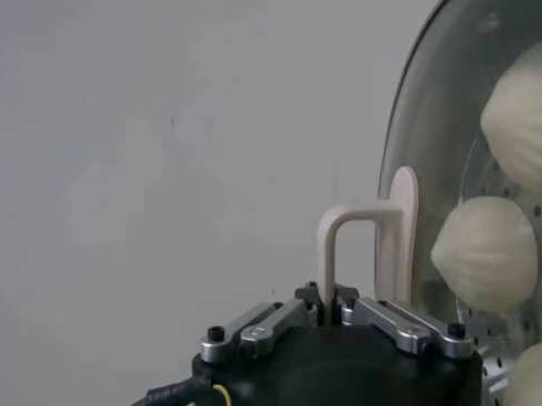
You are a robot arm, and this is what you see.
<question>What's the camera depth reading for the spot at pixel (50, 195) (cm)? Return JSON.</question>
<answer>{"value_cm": 51.7}</answer>
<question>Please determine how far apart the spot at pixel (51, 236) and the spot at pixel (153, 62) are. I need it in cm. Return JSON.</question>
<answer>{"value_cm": 27.4}</answer>
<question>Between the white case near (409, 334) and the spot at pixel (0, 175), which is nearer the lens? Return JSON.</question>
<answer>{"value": null}</answer>
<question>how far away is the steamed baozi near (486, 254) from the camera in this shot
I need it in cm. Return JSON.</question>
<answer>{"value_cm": 23.2}</answer>
